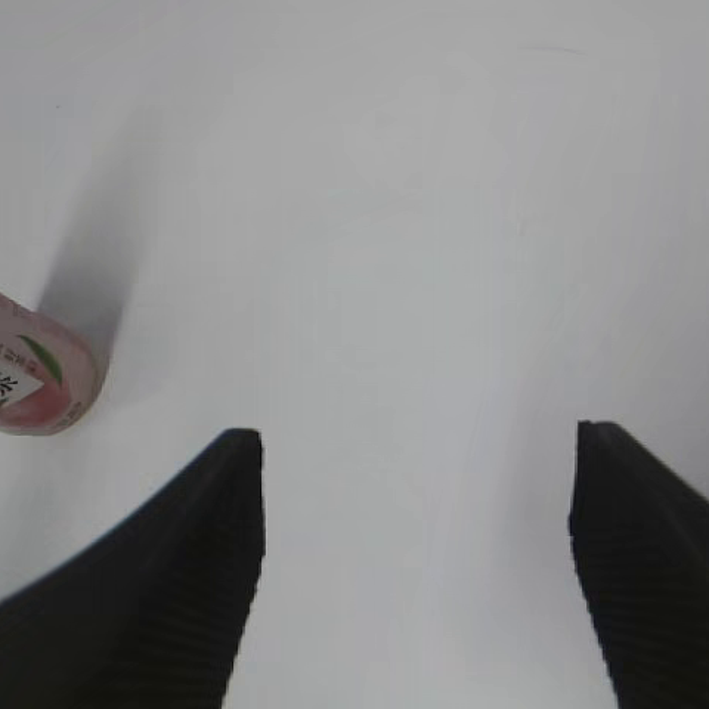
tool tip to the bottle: 0.29 metres
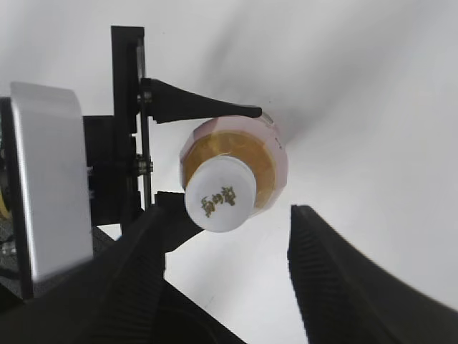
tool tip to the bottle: 0.06 metres
